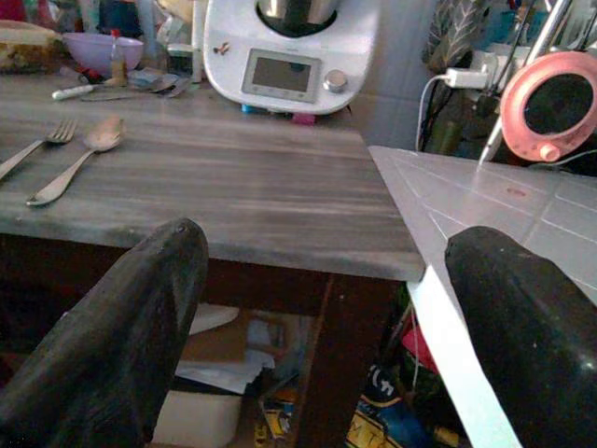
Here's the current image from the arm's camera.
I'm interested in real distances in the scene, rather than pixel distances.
Question: distance between pixel <123, 18> and pixel <361, 284>?
Answer: 79.4 centimetres or so.

Question: I'd like to know which is nearer the camera: pixel <238, 384> or pixel <361, 284>.
Answer: Going with pixel <361, 284>.

Question: Find the depth of pixel <217, 367>.
Answer: Estimated at 70.4 centimetres.

